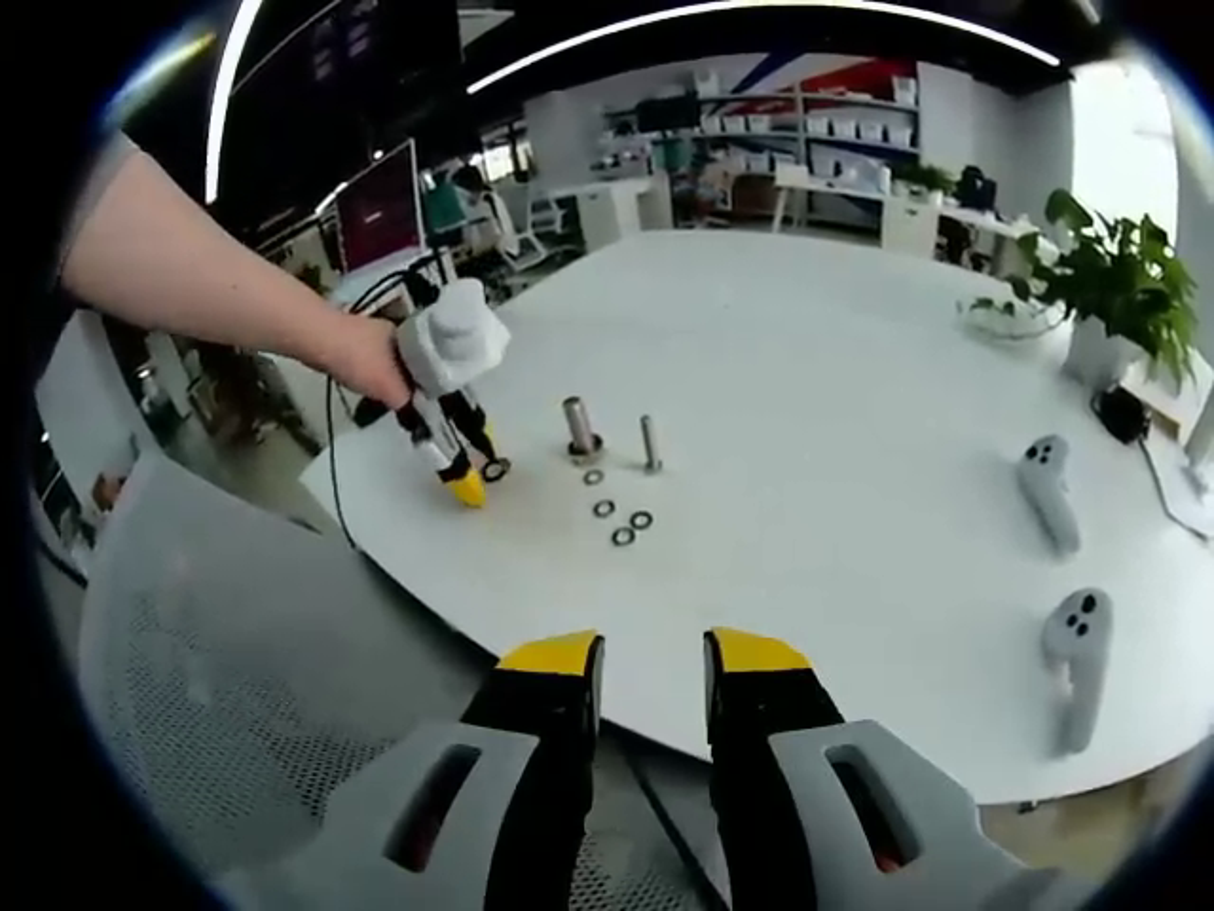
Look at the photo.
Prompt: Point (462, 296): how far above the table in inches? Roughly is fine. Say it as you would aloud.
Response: Eight inches

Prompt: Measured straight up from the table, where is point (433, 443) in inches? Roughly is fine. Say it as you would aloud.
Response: Four inches

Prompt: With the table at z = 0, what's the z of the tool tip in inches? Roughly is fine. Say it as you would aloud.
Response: Five inches

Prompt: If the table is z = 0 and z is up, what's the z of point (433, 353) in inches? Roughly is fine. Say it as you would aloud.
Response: Six inches

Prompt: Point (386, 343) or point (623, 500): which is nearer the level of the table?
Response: Point (623, 500)

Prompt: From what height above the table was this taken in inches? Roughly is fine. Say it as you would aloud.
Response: Ten inches

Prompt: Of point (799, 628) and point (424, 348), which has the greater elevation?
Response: Point (424, 348)

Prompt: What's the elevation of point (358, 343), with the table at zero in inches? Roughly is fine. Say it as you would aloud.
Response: Eight inches

